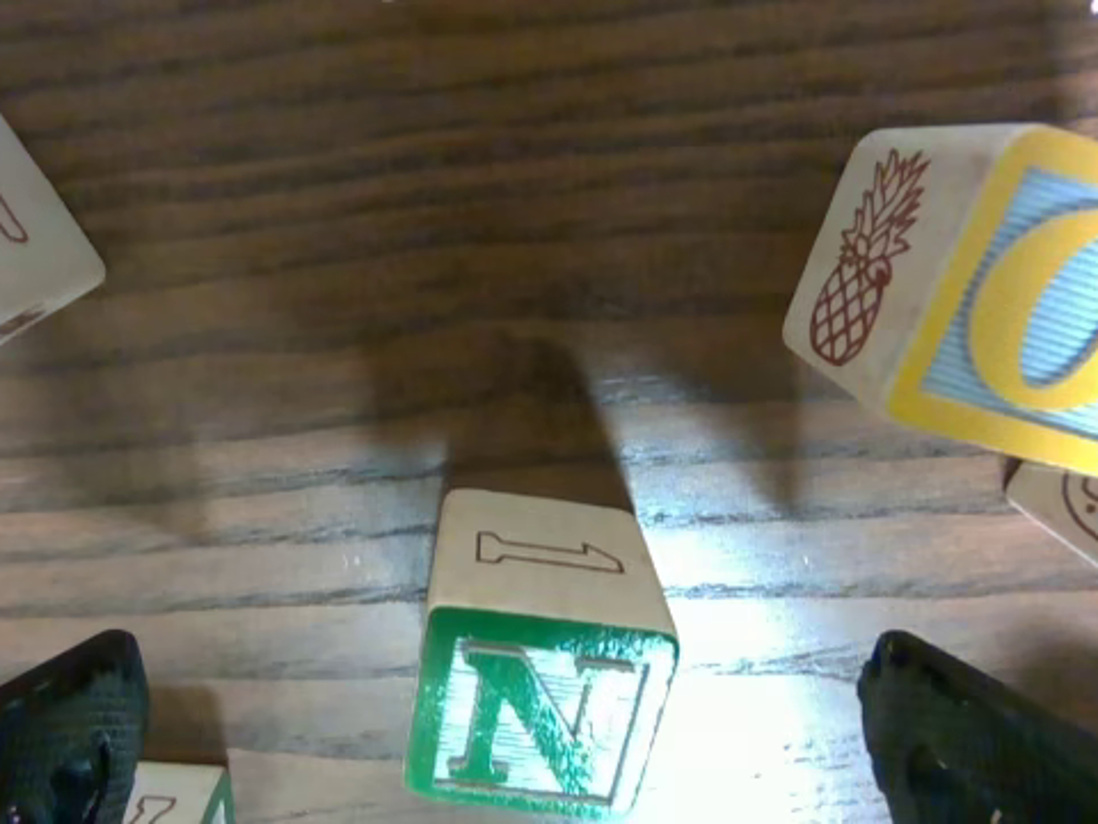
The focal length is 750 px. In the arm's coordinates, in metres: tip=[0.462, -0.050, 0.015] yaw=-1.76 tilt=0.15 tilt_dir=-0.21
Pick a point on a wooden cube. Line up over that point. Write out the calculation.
Wooden cube: at (1007, 305)
Where the gripper would land: (490, 675)
Offset right in the image: about 0.050 m
Offset up in the image: about 0.050 m
Image right, in the arm's axes = (cos(yaw), sin(yaw)) = (cos(-1.76), sin(-1.76)) = (-0.188, -0.982)
Image up, in the arm's axes = (-sin(yaw), cos(yaw)) = (0.982, -0.188)
Move = offset right * image right + offset up * image up = 0.050 * (-0.188, -0.982) + 0.050 * (0.982, -0.188) = (0.040, -0.059) m
Goal = tip + move = (0.462, -0.050) + (0.040, -0.059) = (0.502, -0.109) m
Distance to move = sqrt(0.040^2 + (-0.059)^2) = 0.071 m
Lined up before the move (within 0.02 m)? 0.071 >= 0.02, so no
